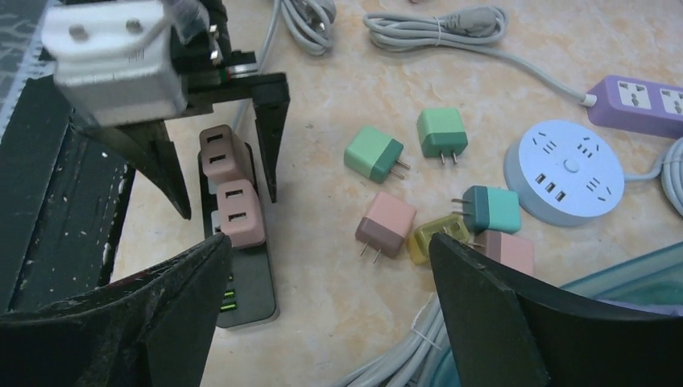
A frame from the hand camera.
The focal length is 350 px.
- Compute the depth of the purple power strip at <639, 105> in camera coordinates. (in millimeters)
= 378
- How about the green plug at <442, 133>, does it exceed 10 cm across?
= no
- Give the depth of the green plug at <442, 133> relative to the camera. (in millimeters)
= 345
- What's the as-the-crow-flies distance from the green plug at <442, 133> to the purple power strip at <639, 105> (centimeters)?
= 23.2
